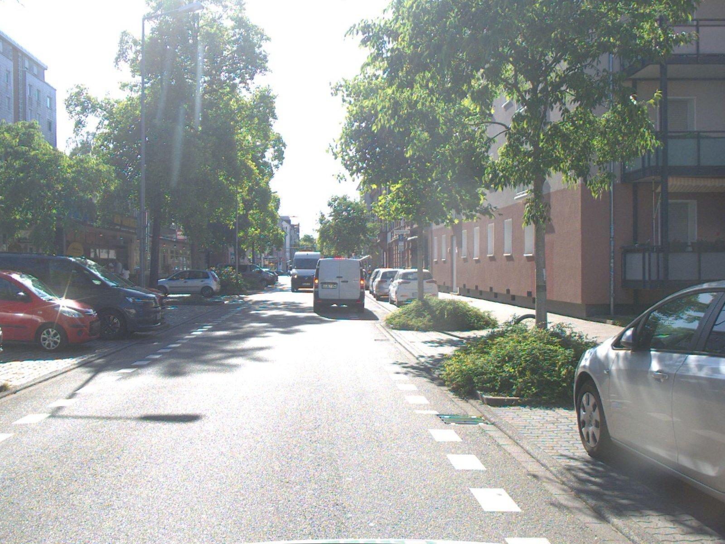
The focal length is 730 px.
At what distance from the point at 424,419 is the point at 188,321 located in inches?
657

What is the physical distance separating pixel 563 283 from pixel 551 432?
16.1 meters

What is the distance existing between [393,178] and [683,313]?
1295 cm

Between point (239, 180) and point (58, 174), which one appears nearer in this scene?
point (58, 174)

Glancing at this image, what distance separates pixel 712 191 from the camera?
20.4 meters

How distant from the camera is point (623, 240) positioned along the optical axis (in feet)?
69.0

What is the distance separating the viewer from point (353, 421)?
7.58 m

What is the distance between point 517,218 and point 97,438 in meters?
22.6

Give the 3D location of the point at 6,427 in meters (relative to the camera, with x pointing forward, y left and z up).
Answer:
(7.38, 3.63, -1.51)

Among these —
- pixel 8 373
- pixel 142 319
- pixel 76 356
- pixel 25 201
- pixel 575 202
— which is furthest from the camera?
pixel 575 202

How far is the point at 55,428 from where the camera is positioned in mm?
7378

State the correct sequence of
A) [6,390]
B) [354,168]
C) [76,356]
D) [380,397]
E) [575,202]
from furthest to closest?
[575,202], [354,168], [76,356], [6,390], [380,397]

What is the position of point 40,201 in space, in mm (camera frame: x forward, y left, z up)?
(18184, 8117, 1679)

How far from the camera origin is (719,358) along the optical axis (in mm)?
4504

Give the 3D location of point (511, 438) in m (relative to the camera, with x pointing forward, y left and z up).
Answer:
(7.08, -1.43, -1.52)

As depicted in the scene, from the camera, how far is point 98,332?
15308 mm

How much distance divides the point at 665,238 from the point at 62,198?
1698 cm

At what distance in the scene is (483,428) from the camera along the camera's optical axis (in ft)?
24.1

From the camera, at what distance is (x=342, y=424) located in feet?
24.3

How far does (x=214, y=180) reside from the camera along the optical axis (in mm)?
38655

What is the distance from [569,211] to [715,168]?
4.11 metres
